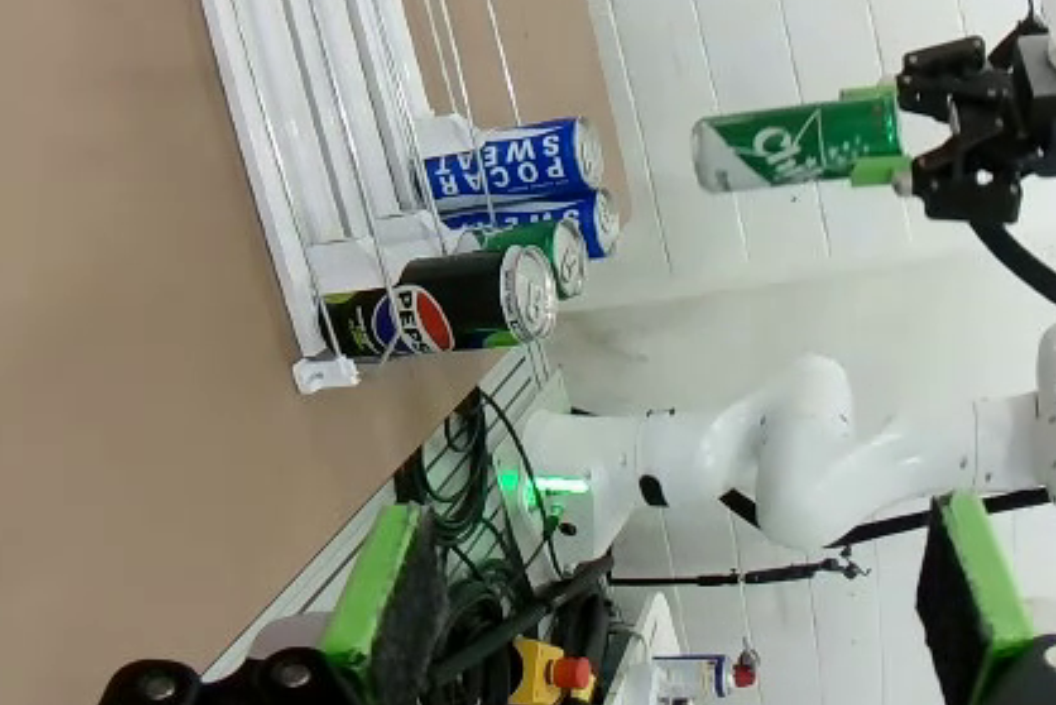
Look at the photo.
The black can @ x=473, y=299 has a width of 0.051 m.
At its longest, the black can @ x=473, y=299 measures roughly 0.136 m.
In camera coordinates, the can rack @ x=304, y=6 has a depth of 0.569 m.
